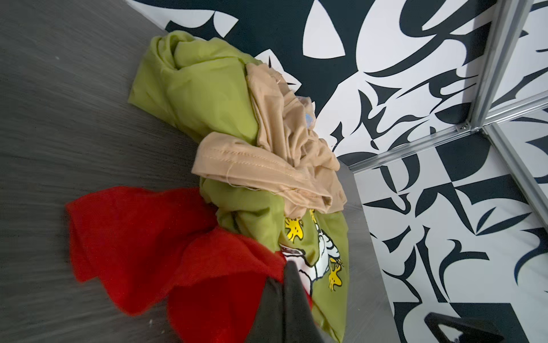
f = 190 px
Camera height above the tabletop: 19.0 centimeters.
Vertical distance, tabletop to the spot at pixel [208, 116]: 7.4 centimeters.
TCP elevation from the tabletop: 12.3 centimeters.
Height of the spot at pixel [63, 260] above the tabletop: 0.0 centimeters.
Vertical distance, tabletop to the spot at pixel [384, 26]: 23.3 centimeters.
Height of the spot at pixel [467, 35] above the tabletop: 36.0 centimeters.
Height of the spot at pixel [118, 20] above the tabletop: 0.0 centimeters.
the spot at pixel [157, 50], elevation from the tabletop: 5.5 centimeters.
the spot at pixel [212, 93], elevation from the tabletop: 8.1 centimeters.
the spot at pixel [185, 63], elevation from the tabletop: 7.2 centimeters.
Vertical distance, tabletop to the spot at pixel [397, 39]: 24.8 centimeters.
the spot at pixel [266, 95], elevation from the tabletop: 8.3 centimeters.
